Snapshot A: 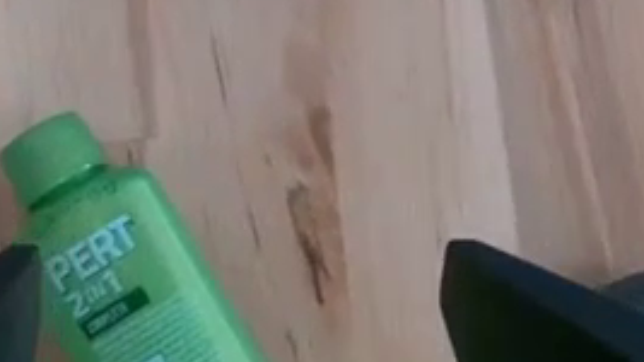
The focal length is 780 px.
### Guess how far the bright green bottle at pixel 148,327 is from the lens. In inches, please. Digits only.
6.6

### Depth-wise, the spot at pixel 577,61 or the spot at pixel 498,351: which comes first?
spot at pixel 498,351

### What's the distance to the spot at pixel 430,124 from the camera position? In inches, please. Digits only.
8.2

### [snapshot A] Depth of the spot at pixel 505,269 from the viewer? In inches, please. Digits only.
4.0

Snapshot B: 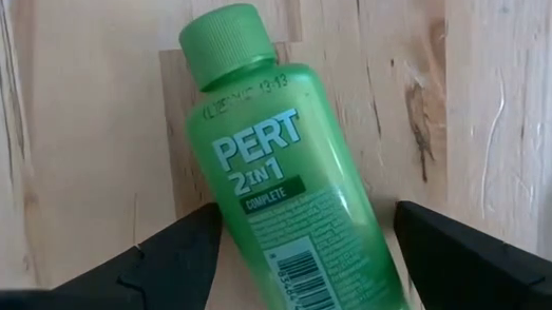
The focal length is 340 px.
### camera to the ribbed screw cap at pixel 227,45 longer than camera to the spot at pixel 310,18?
No.

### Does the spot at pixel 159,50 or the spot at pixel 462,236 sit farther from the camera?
spot at pixel 159,50

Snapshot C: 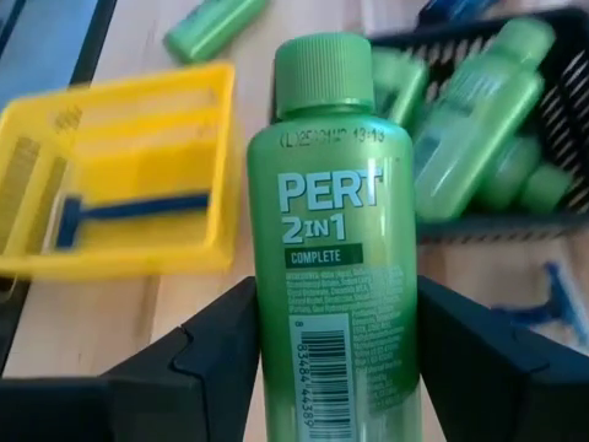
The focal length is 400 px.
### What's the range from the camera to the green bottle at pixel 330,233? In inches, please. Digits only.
3.0

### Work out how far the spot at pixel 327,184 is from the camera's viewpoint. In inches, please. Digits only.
3.0

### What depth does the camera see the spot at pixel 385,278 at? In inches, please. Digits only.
3.1

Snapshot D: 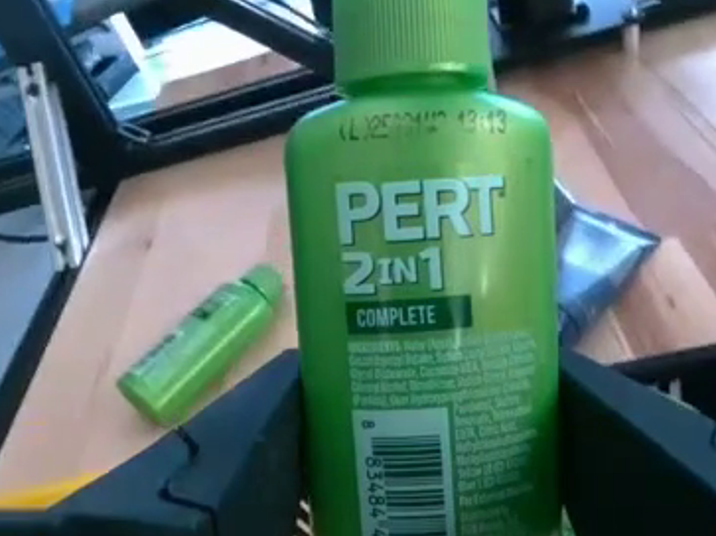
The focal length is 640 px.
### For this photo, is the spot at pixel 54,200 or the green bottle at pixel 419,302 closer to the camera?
green bottle at pixel 419,302

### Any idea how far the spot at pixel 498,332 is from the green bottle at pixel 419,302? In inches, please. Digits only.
0.4

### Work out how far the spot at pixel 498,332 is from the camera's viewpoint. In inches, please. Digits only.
3.1

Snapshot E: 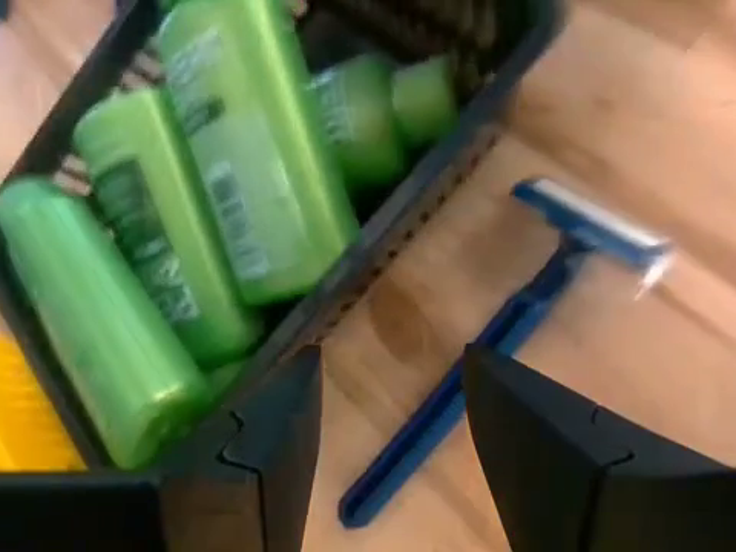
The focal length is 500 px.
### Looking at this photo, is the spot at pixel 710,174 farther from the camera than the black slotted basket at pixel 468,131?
Yes.

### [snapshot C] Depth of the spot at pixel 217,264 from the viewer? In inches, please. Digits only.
8.6

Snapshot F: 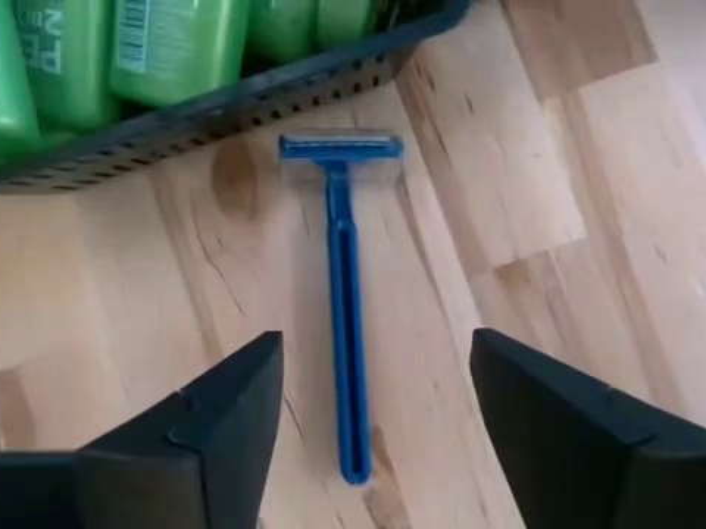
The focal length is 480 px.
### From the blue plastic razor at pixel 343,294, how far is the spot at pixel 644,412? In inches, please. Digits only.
4.0

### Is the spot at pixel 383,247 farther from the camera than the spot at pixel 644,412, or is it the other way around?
spot at pixel 383,247

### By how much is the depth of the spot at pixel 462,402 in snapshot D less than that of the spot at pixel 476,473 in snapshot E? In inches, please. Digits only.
2.5

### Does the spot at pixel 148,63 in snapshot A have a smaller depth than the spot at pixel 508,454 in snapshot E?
No.

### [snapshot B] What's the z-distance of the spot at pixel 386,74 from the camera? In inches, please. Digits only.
4.1

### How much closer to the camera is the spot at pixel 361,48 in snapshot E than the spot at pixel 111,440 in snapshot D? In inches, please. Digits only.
5.7

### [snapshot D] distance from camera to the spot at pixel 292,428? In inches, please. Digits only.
3.5

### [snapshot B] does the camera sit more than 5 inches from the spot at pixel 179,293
No.

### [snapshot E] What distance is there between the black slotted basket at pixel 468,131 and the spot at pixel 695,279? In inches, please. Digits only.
3.0

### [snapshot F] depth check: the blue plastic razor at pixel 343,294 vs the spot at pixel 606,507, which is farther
blue plastic razor at pixel 343,294

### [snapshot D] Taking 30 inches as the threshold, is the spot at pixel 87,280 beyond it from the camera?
No.

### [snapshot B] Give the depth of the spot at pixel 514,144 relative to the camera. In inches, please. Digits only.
4.2

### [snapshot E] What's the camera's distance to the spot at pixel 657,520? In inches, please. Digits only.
2.0

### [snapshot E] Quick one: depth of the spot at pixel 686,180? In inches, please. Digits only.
5.2

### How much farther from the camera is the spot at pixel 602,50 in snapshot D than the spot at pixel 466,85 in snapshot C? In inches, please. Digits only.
11.2

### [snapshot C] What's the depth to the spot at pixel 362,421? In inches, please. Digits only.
3.1

